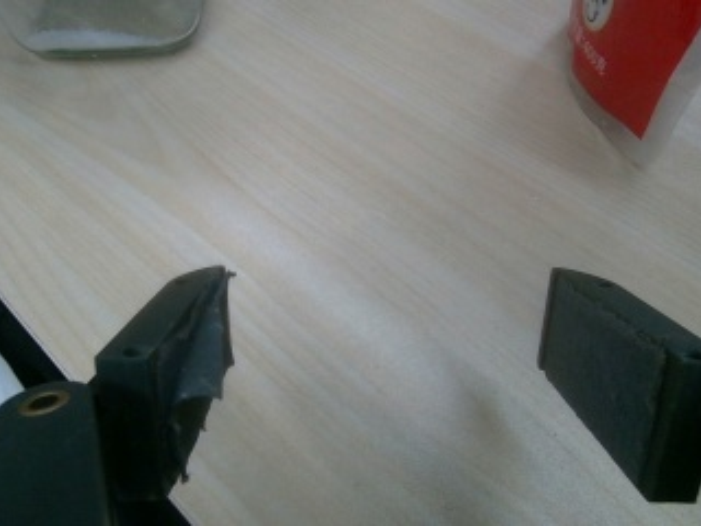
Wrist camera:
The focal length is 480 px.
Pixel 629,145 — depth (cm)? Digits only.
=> 16.2
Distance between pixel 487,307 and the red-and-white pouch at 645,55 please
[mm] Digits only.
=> 85
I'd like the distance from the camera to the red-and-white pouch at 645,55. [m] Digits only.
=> 0.138
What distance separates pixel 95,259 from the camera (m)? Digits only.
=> 0.144
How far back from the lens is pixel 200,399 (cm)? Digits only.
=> 7.9
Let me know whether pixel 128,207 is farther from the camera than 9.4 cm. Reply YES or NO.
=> YES
